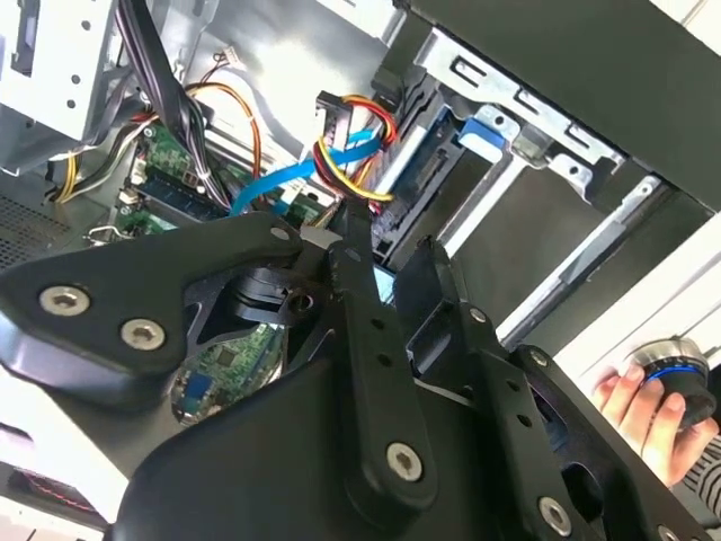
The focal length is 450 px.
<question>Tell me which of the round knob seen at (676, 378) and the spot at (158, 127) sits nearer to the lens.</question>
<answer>The spot at (158, 127)</answer>
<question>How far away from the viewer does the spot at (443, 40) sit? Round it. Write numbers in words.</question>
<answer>Fourteen centimetres</answer>
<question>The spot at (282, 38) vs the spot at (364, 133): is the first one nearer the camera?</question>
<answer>No</answer>
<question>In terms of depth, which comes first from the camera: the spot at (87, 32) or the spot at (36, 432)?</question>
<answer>The spot at (36, 432)</answer>
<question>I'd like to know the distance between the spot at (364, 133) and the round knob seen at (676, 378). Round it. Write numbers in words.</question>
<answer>Thirty-five centimetres</answer>
